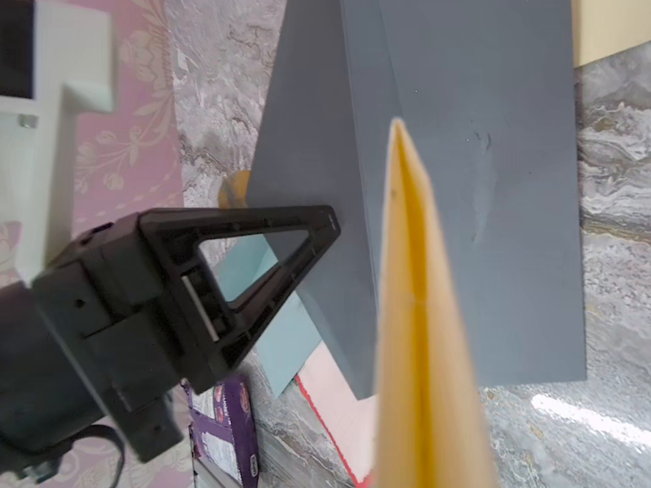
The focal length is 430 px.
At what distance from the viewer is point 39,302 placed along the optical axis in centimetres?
14.3

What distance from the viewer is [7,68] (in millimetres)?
156

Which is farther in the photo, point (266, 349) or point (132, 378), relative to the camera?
point (266, 349)

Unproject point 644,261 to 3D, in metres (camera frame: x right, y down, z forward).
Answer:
(0.151, 0.008, 0.175)

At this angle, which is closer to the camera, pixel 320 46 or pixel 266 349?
pixel 320 46

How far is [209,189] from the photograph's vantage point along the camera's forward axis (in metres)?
0.562

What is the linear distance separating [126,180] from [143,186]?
2.1cm

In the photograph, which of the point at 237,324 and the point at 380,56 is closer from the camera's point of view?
the point at 237,324

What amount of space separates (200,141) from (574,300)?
48.2 cm

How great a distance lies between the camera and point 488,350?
23.5 centimetres

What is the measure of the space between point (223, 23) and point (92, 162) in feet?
0.897

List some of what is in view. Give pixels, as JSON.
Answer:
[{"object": "folded cream letter paper", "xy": [423, 392]}]

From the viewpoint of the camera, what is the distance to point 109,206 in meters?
0.656

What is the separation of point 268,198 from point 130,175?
0.523 meters

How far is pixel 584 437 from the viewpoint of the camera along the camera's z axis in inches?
8.29

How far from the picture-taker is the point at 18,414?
16.4 centimetres

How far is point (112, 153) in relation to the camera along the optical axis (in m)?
0.651

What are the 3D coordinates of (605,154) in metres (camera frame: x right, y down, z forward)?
(0.137, -0.041, 0.184)
